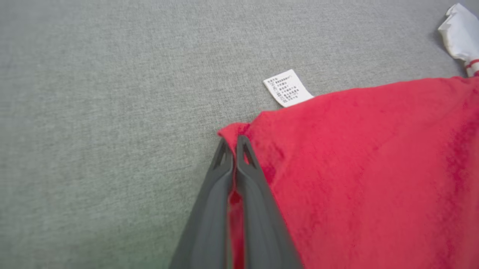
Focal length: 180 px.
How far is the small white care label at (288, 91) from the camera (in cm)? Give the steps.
True size ≈ 2.6 cm
Endpoints: (277, 74), (297, 103)
Size in the image = √((297 − 277)² + (103 − 74)²) = 35 px
Depth = focal length × true size ÷ size in the image = 180 × 2.6 ÷ 35 = 13.4 cm
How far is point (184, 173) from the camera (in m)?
0.104
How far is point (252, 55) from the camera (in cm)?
13.8
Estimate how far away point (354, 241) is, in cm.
10.1
